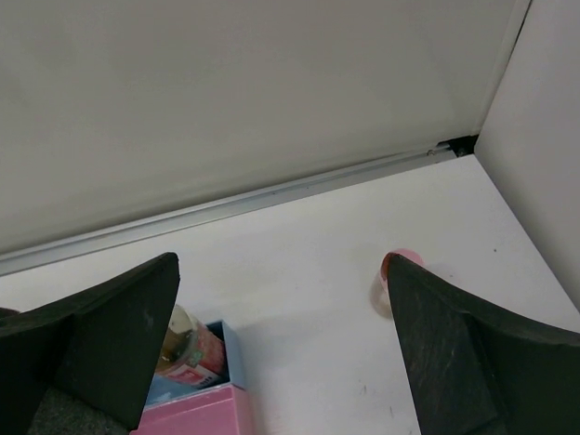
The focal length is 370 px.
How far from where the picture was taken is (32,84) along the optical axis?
0.396 metres

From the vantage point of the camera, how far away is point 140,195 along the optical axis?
586mm

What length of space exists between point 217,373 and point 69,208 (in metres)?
0.370

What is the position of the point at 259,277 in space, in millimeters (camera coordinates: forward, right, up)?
(536, -44, -88)

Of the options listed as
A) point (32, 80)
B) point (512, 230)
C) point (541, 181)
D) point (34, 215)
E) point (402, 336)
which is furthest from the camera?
point (34, 215)

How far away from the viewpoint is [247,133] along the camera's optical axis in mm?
521

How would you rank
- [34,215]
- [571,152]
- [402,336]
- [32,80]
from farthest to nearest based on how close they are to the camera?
[34,215], [571,152], [32,80], [402,336]

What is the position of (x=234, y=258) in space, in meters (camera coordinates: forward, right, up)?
(0.558, -0.084, -0.063)

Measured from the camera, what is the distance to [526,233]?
536 mm

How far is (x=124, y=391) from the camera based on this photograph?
104 mm

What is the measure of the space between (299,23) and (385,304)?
1.192 ft

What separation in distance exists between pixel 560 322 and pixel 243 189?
491 mm

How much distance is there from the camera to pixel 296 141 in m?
0.557

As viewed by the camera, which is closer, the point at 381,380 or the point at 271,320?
the point at 381,380

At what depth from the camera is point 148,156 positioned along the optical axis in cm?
52.0

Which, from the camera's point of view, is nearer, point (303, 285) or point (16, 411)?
point (16, 411)

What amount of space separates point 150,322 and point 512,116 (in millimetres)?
571

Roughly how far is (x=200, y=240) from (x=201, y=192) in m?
0.083

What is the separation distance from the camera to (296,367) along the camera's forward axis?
465mm

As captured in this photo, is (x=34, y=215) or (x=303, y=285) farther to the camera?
(x=34, y=215)

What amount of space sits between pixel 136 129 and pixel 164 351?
0.963ft

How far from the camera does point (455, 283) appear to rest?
1.616 ft

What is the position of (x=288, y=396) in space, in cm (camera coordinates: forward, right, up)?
(44.9, -0.2, -22.1)
